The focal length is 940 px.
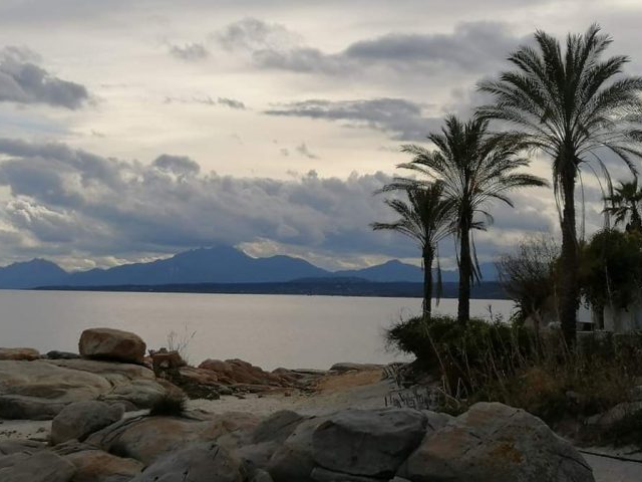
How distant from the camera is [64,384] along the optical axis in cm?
2165

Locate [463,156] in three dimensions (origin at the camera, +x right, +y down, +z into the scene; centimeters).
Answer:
(477, -283, 3137)

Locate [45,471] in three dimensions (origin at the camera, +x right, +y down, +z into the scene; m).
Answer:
(-3.30, 2.76, 11.16)

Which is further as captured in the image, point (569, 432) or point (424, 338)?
point (424, 338)

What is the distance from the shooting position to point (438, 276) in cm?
3494

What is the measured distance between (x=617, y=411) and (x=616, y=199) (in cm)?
3836

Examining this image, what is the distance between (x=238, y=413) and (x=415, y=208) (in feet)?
75.0

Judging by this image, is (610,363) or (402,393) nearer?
(610,363)

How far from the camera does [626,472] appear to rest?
1158 centimetres

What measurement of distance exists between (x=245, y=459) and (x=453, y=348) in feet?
37.7

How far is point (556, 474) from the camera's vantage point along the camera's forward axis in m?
9.32

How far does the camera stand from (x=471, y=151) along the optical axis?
102 ft

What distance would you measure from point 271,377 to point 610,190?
1378cm

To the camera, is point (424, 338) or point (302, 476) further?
point (424, 338)

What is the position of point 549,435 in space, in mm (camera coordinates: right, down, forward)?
(2339, 1990, 9651)

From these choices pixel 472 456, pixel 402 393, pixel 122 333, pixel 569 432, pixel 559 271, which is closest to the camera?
pixel 472 456

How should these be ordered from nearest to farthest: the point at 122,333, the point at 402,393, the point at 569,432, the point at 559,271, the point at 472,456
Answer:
the point at 472,456 < the point at 569,432 < the point at 402,393 < the point at 122,333 < the point at 559,271

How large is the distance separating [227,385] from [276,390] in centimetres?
152

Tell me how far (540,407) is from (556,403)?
25cm

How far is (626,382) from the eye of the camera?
1395 centimetres

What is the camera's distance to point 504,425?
959 cm

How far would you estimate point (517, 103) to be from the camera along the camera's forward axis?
85.0 feet

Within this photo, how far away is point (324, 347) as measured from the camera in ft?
245
